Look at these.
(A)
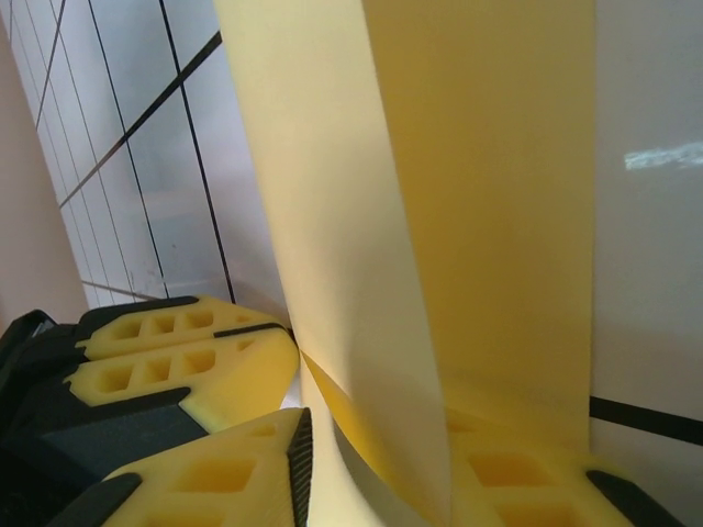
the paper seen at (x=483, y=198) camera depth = 3.1 inches.
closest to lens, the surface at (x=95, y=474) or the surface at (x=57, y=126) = The surface at (x=95, y=474).
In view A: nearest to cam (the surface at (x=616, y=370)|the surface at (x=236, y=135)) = The surface at (x=616, y=370).
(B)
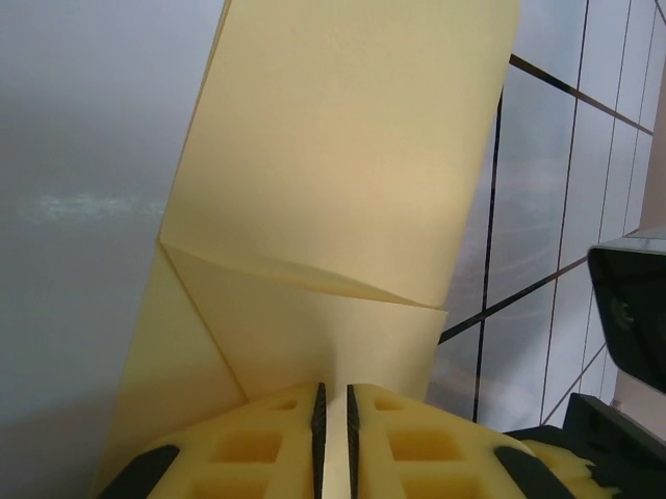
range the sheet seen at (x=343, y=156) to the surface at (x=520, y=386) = 7.2 inches.
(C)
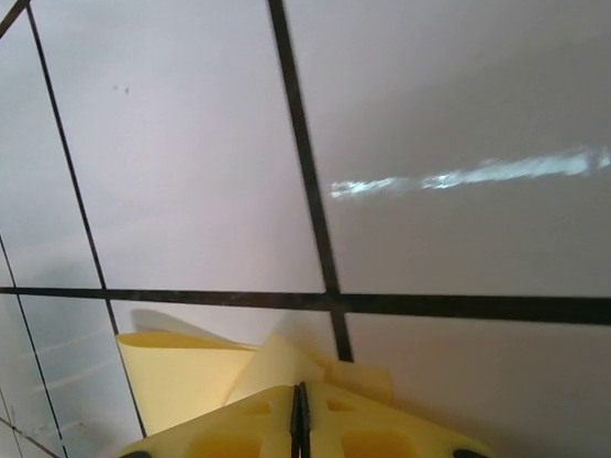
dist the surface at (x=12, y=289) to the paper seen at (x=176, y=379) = 5.8 inches.
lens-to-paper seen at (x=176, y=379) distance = 4.9 inches.
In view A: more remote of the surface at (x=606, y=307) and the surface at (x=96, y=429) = The surface at (x=96, y=429).
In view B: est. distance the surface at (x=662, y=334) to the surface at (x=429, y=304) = 2.4 inches.
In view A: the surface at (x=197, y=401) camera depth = 4.6 inches.
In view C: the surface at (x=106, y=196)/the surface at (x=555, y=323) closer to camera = The surface at (x=555, y=323).
